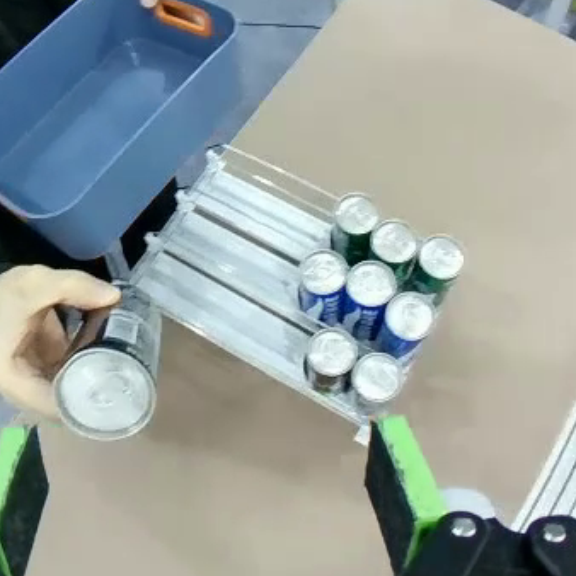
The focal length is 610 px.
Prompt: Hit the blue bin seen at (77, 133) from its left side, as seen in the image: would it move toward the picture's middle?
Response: yes

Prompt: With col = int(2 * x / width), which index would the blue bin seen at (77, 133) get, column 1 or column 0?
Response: column 0

